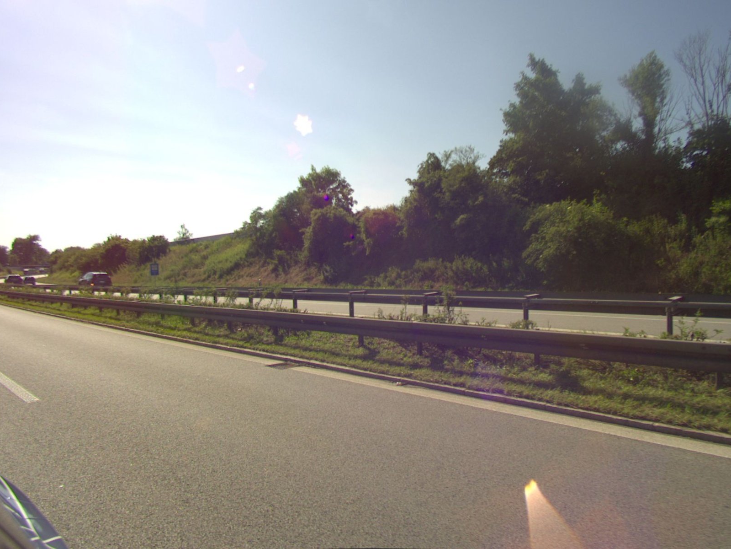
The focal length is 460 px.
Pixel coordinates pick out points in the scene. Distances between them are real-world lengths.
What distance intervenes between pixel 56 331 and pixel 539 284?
67.5 feet

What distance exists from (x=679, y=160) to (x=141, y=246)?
71.7 meters

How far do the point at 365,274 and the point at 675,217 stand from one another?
62.2ft

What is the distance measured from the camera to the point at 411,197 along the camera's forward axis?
31897mm

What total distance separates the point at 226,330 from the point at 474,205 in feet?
62.2

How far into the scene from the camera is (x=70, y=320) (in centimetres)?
1832

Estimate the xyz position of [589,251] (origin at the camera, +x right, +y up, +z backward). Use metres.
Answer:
(10.65, 1.07, -21.40)

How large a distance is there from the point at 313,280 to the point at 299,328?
2747 centimetres

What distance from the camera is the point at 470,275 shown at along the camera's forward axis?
26009 mm

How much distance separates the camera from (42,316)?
2132 cm

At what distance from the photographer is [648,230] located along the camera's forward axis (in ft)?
73.3

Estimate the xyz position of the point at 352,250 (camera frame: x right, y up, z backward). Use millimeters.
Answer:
(-1103, 1967, -37497)

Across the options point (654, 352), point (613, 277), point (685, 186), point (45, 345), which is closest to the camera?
point (654, 352)

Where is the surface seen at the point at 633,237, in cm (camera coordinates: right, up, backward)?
(1285, 174, -2158)

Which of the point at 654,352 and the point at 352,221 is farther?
the point at 352,221

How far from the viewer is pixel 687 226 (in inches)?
822

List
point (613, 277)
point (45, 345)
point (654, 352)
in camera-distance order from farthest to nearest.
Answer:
point (613, 277) → point (45, 345) → point (654, 352)

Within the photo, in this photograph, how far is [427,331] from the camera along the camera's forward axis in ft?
22.9

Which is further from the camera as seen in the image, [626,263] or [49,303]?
[49,303]

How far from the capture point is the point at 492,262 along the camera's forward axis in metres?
25.2

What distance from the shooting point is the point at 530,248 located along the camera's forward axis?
73.6ft

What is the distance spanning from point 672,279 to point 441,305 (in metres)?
15.7

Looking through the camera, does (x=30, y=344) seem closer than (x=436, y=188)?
Yes
